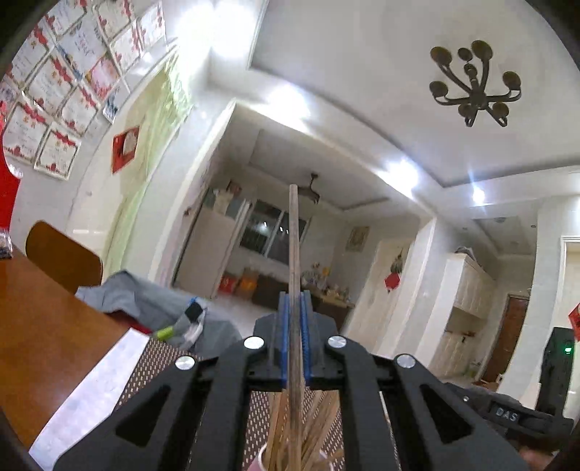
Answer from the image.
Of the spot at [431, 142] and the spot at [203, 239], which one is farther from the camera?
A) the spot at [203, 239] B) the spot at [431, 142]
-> A
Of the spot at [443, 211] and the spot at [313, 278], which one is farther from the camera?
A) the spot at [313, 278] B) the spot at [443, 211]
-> A
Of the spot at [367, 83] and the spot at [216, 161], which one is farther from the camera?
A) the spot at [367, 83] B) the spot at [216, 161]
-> B
